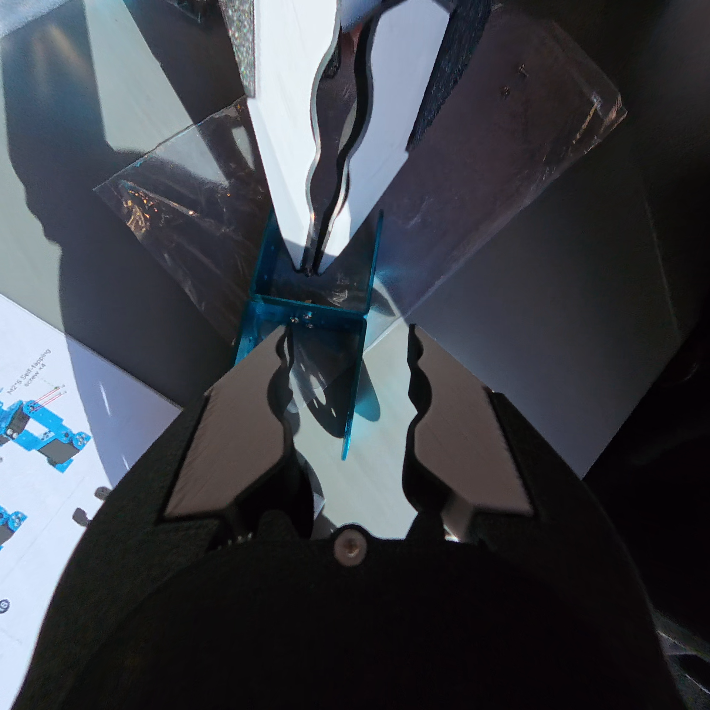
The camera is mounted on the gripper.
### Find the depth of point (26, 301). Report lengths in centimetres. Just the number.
15.5

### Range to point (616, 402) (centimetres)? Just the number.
16.2

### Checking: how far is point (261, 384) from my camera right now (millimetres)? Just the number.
94

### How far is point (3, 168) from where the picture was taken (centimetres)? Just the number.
17.1

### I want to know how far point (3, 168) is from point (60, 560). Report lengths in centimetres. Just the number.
21.5

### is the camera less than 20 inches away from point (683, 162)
Yep

